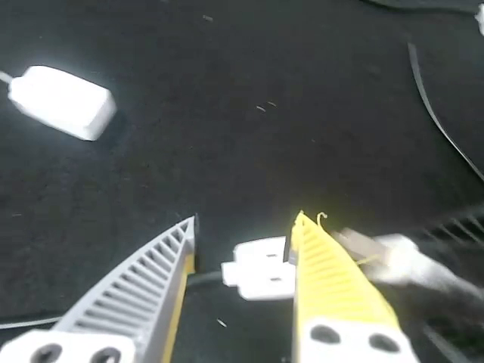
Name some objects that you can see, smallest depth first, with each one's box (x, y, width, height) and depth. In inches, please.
white plastic connector: [365, 234, 113, 58]; 4.0 in
white cable: [0, 316, 62, 14]; 6.5 in
white plastic connector: [222, 237, 74, 63]; 6.8 in
black cable: [0, 271, 222, 59]; 7.3 in
white plastic connector: [8, 66, 108, 75]; 7.9 in
black cable: [408, 43, 76, 140]; 10.7 in

